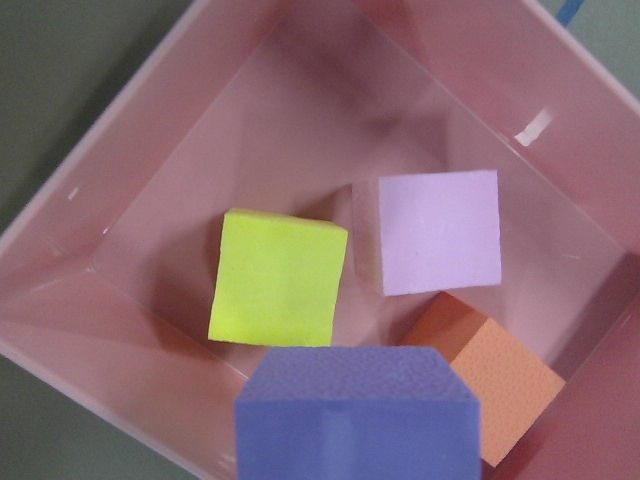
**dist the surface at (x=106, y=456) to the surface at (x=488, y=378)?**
distance from the surface at (x=106, y=456) to the surface at (x=488, y=378) is roughly 0.234 m

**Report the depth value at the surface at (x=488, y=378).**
The distance between the lens and the surface at (x=488, y=378) is 0.243 m.

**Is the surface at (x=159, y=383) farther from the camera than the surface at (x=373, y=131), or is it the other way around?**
Of the surface at (x=159, y=383) and the surface at (x=373, y=131), the one farther from the camera is the surface at (x=373, y=131).

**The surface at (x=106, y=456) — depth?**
The depth of the surface at (x=106, y=456) is 0.288 m.

